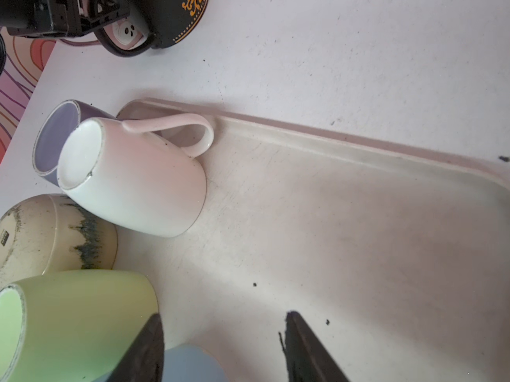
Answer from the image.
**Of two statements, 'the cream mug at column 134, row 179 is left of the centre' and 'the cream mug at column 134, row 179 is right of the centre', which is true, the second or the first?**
the first

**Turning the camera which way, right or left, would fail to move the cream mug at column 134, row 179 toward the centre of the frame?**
right

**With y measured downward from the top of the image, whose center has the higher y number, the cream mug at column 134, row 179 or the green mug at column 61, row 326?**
the green mug

